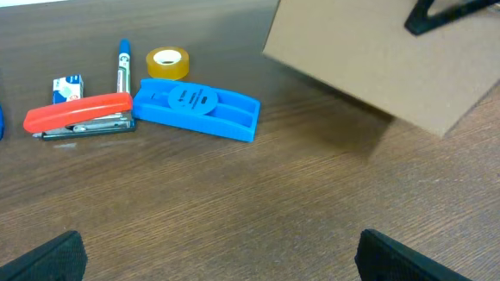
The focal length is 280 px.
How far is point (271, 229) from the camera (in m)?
0.24
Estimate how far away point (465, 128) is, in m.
0.34
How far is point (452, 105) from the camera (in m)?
0.23
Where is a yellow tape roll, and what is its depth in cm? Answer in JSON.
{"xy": [167, 59], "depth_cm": 36.3}
